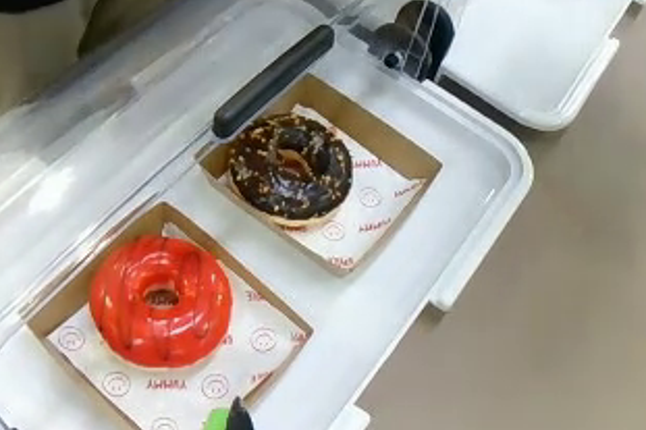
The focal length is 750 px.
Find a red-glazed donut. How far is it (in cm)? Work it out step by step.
Position in the image: (160, 296)
Edges: (90, 302), (231, 302)
Span in pixels = 231 - 90 = 141 px
Real span: about 9.5 cm
Depth = focal length * real span / span in pixels = 750 * 9.5 / 141 = 50.5 cm
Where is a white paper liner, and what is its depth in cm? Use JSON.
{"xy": [167, 401], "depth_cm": 45.8}
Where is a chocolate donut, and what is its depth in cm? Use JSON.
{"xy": [291, 167], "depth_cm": 59.0}
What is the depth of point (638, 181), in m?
0.810
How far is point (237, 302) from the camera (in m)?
0.519
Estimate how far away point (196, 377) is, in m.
0.476
